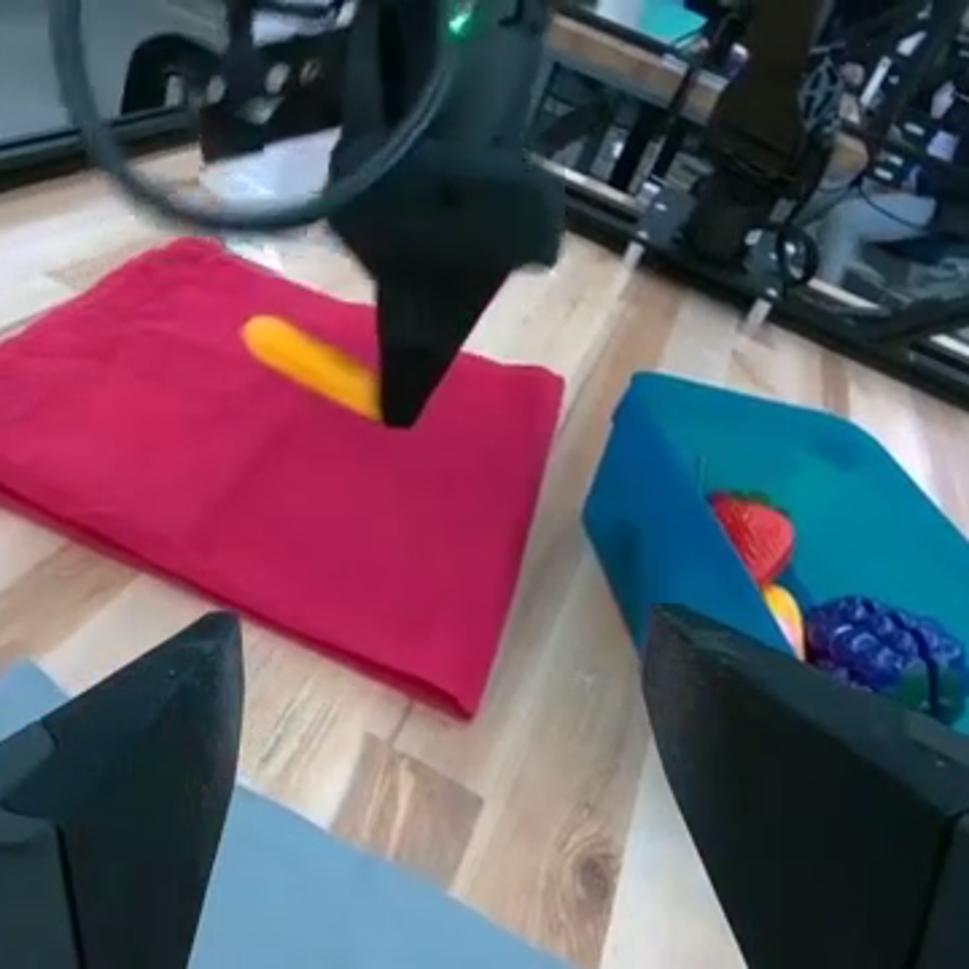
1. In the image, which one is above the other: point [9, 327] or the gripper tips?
point [9, 327]
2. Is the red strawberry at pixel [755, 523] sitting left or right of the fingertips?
right
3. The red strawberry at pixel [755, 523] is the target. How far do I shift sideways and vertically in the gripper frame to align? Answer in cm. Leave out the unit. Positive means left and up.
(-15.6, -8.2)
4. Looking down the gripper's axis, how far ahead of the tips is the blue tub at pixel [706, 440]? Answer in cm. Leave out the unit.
28.3
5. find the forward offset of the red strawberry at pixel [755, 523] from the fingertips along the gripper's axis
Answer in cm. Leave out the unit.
24.4
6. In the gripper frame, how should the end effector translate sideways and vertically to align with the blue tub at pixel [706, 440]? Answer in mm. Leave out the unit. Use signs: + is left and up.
(-146, -57)
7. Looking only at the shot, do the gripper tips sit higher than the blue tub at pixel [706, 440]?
no
